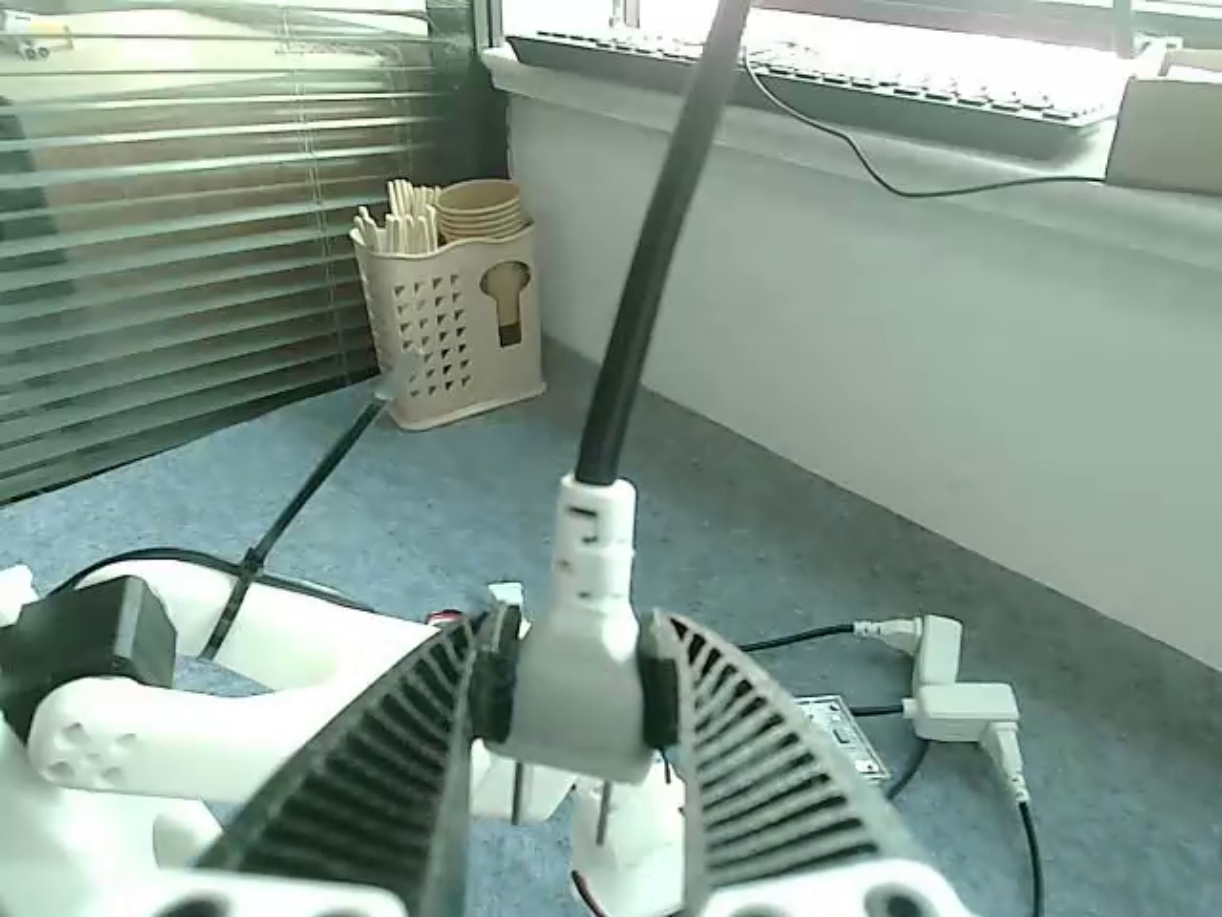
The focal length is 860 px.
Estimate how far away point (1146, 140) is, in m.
0.450
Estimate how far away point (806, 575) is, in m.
0.570
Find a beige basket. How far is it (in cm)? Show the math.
Position in the image: (461, 304)
Endpoints: (443, 246), (456, 419)
Size in pixels = √((456 - 443)² + (419 - 246)²) = 173 px
Physical size ≈ 15.3 cm
Depth = focal length · physical size / size in pixels = 860 · 15.3 / 173 = 76.1 cm
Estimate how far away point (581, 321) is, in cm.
80.6
